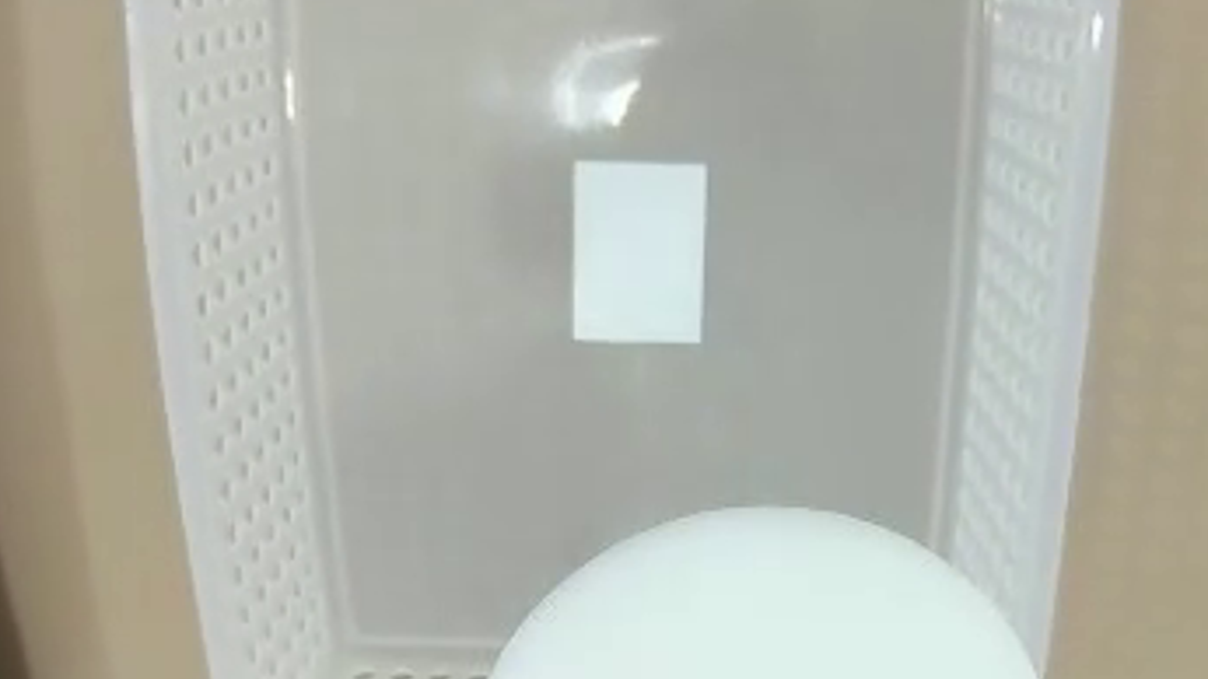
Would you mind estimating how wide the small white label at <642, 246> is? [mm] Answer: about 36 mm
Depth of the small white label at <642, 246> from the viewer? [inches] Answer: about 13.4 in
